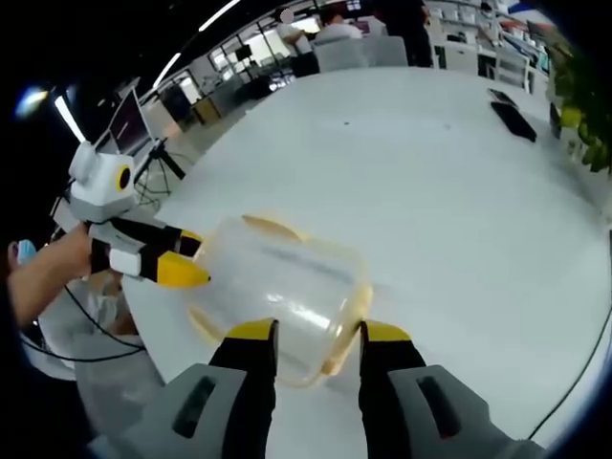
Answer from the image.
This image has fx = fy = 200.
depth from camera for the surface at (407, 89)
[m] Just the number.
0.419
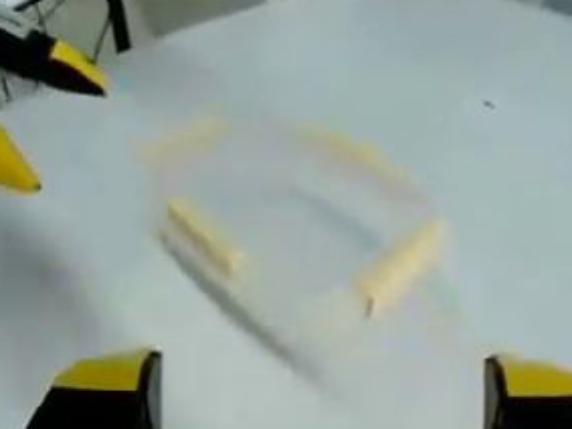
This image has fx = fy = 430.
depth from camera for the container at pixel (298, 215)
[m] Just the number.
0.329
